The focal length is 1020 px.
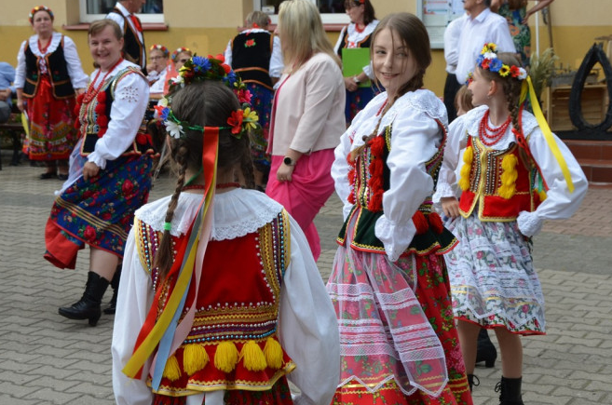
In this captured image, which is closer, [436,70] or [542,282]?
[542,282]

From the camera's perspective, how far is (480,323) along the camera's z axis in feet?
14.4

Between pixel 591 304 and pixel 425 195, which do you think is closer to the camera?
pixel 425 195

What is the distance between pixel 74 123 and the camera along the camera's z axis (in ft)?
36.1

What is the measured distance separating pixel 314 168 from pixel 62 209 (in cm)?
158

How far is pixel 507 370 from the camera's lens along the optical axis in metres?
4.47

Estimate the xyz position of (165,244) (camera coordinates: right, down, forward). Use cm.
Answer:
(-38, 11, 276)

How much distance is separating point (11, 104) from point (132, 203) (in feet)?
24.1

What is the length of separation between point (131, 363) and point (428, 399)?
134 centimetres

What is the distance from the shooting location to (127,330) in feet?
9.23

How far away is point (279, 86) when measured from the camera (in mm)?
6199

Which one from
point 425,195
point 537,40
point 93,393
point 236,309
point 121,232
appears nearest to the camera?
point 236,309

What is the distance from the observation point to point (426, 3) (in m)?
12.6

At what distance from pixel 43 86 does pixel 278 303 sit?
338 inches

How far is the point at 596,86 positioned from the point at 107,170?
280 inches

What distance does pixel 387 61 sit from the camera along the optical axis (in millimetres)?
3794

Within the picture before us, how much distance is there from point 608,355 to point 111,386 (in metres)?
2.66

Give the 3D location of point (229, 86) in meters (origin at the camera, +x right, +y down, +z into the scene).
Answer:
(-0.22, -0.34, 2.95)

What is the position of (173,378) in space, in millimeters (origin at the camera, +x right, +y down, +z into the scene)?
(-363, 484, 2791)

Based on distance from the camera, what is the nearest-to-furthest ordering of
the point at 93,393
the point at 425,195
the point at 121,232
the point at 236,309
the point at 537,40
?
the point at 236,309 → the point at 425,195 → the point at 93,393 → the point at 121,232 → the point at 537,40

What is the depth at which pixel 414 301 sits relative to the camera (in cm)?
370

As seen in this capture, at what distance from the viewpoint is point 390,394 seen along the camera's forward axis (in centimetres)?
367

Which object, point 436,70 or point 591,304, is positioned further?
point 436,70
